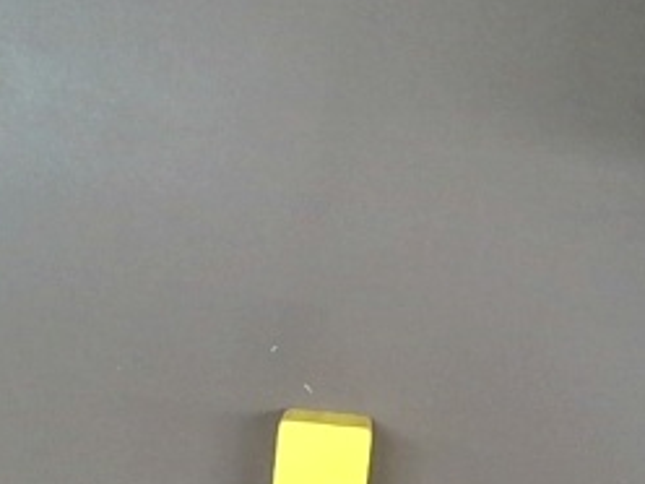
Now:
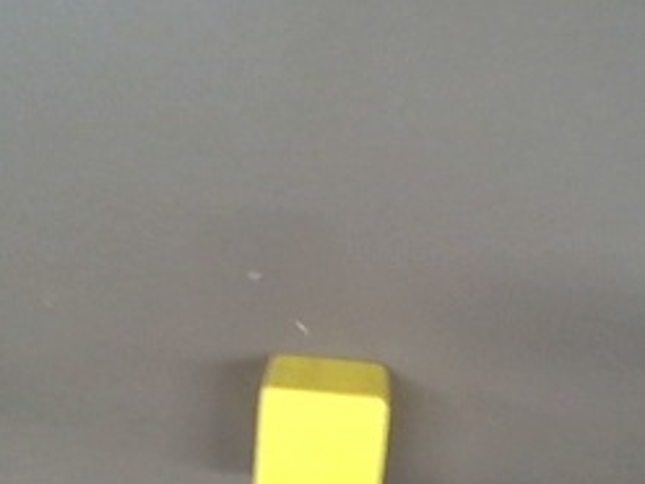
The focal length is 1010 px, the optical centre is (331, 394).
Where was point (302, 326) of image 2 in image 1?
[308, 386]
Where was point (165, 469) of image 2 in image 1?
out of view
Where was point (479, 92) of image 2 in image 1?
[438, 217]
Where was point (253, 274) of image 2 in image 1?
[272, 346]
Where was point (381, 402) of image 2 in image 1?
[367, 432]
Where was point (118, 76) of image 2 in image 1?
[182, 202]
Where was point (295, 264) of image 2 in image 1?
[303, 338]
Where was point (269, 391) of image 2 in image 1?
[283, 422]
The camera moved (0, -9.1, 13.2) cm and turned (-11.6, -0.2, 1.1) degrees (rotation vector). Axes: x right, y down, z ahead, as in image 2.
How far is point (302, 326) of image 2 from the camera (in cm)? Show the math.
Match in image 1: (308, 386)
Lens distortion: small
Without the rotation = (308, 386) rotated by (11.6, 0.2, -1.1) degrees = (309, 179)
Disparity in y = 179 − 326 = -147 px
Pixels from centre = 179 − 394 = -215 px
Depth = (focal length × move down − pixels from centre × move ahead) / disparity = (1010 × (-9.1) − (-215) × 13.2) / (-147) = (-9191 − (-2838)) / (-147) = -6353 / (-147) = 43.2 cm
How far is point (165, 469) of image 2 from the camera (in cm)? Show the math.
Match in image 1: out of view, so can't triangulate
Estimated depth ≈ 45.3 cm
